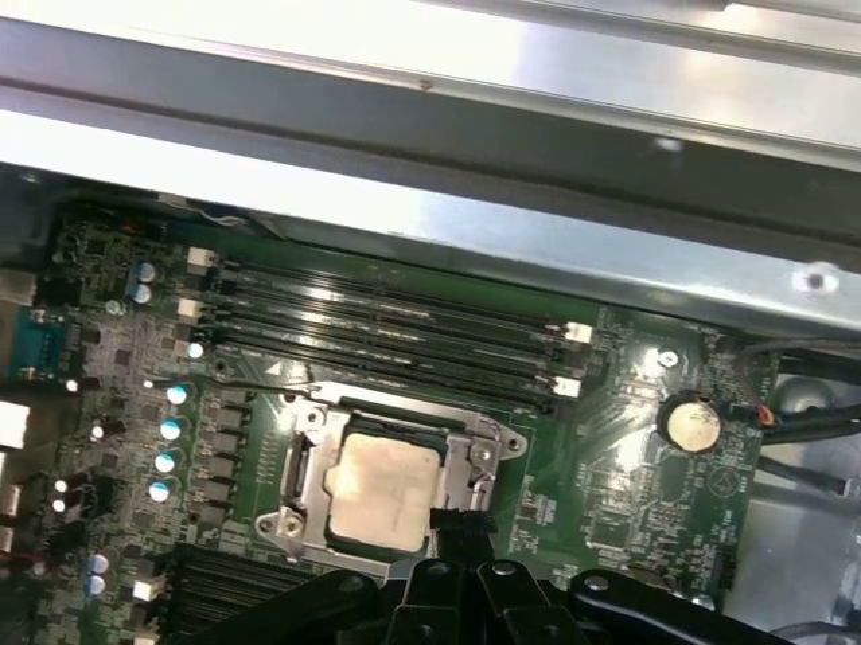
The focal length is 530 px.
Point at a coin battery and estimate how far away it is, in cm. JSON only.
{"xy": [692, 425], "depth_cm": 20.9}
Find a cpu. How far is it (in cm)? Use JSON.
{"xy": [384, 491], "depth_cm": 21.5}
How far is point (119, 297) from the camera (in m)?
0.23
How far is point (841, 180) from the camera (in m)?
0.06
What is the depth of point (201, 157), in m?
0.07
